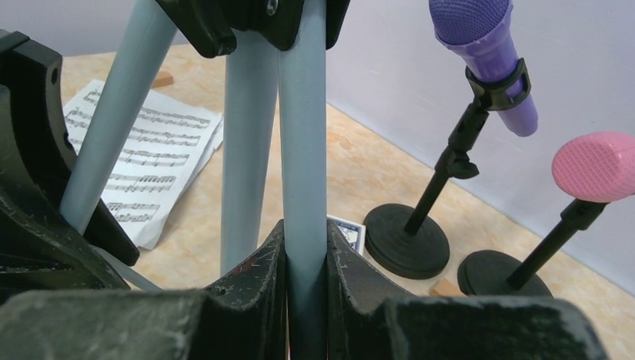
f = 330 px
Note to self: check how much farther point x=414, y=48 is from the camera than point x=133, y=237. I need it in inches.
About 8.7 inches
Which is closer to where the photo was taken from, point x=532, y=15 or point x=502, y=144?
Point x=532, y=15
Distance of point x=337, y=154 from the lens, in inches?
About 21.4 inches
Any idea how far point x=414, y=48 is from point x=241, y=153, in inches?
About 19.4 inches
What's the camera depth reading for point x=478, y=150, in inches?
About 21.3 inches
